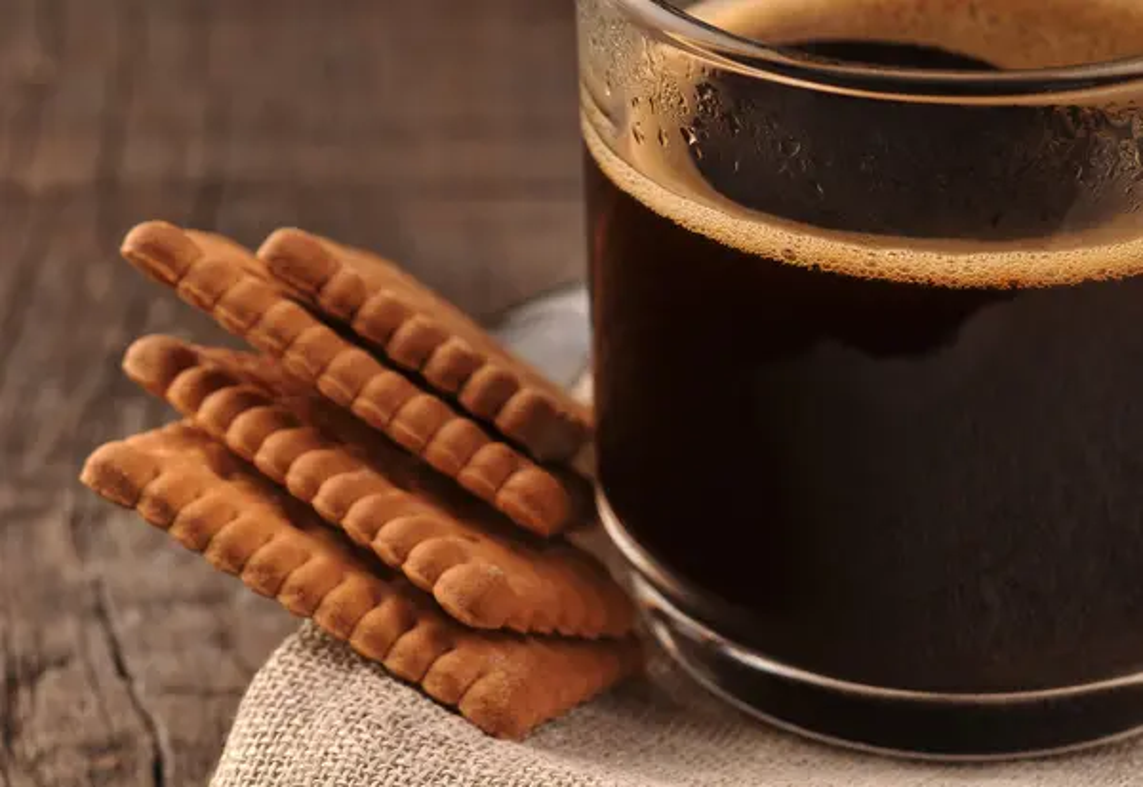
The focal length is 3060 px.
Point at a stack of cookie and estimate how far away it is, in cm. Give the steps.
Location: (376, 475)
Endpoints: (124, 254), (612, 681)
Size in the image = √((612 - 124)² + (681 - 254)²) = 648 px
True size ≈ 7.3 cm
Depth = focal length · true size / size in the image = 3060 · 7.3 / 648 = 34.5 cm
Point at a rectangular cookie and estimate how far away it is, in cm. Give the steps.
Location: (345, 584)
Endpoints: (98, 450), (570, 706)
Size in the image = √((570 - 98)² + (706 - 450)²) = 537 px
True size ≈ 5.9 cm
Depth = focal length · true size / size in the image = 3060 · 5.9 / 537 = 33.6 cm
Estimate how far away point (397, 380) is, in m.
0.347
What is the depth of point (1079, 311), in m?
0.312
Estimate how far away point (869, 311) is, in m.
0.314
